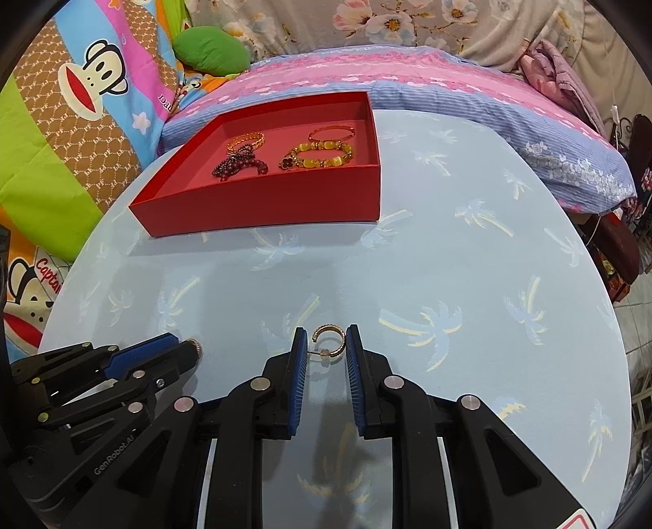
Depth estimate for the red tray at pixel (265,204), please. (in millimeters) 184mm
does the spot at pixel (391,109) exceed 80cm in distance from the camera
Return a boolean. False
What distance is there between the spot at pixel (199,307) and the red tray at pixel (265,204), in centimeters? 9.2cm
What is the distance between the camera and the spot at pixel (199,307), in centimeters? 16.8cm
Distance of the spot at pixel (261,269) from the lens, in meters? 0.180m
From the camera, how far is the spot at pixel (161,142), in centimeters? 45.1cm
